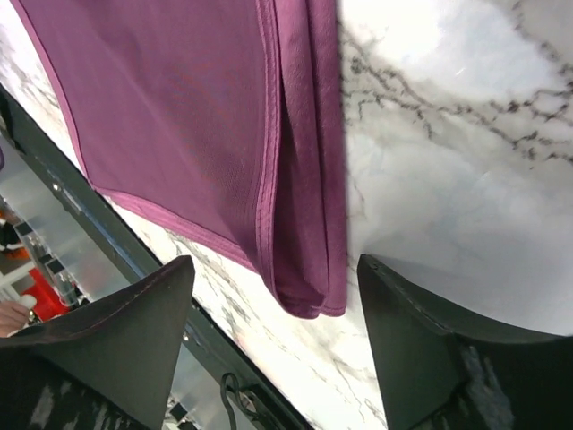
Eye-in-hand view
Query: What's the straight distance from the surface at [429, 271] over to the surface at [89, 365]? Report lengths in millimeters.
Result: 112 millimeters
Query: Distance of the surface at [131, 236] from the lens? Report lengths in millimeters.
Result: 357 millimeters
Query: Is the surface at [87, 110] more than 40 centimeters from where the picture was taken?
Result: no
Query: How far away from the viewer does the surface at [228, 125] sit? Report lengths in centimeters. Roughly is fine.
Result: 15 centimeters
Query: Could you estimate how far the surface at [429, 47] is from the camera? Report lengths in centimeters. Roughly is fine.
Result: 9 centimeters
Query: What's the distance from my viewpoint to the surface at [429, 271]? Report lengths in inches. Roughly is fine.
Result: 5 inches
